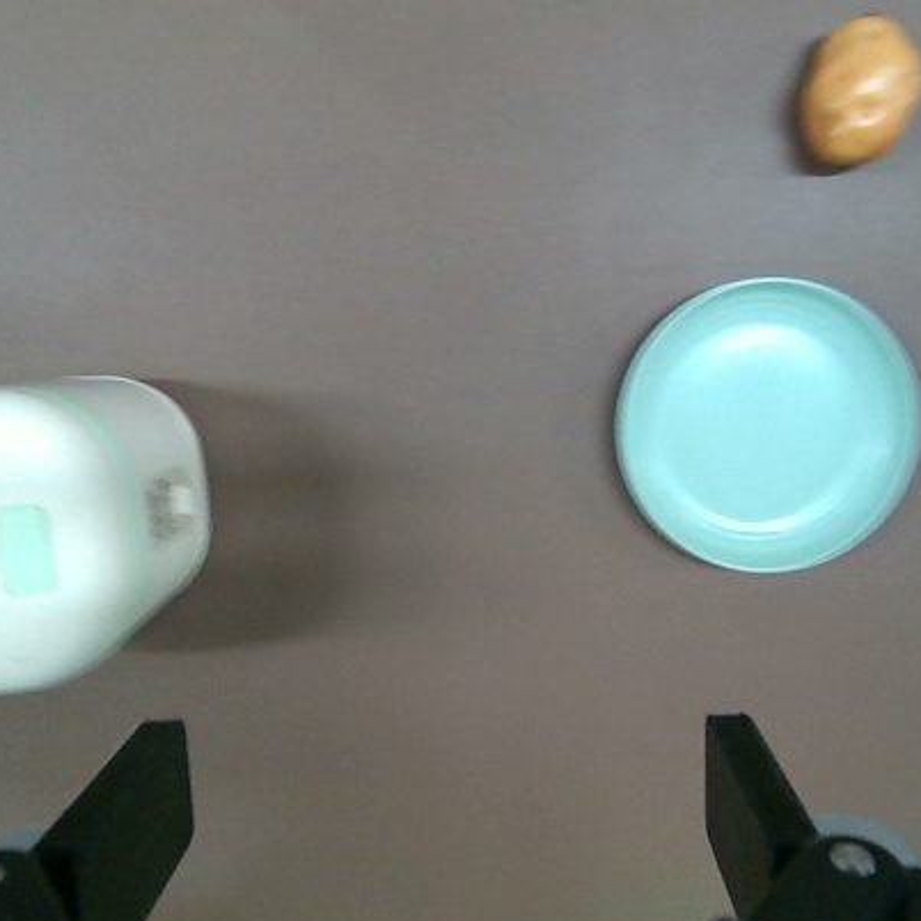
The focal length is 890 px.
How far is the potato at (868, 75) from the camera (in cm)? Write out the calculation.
True span ≈ 9.3 cm
Opposite edges: (826, 160), (896, 21)
Span in the image = √((896 − 826)² + (160 − 21)²) = 156 px
Distance = focal length × true span / span in the image = 890 × 9.3 / 156 = 53.1 cm
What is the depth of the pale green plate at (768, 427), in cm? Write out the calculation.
True span ≈ 19.9 cm
Opposite edges: (769, 278), (769, 571)
Span in the image = 571 − 278 = 293 px
Distance = focal length × true span / span in the image = 890 × 19.9 / 293 = 60.4 cm
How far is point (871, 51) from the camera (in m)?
0.54
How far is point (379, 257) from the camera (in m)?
0.60
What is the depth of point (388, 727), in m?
0.64
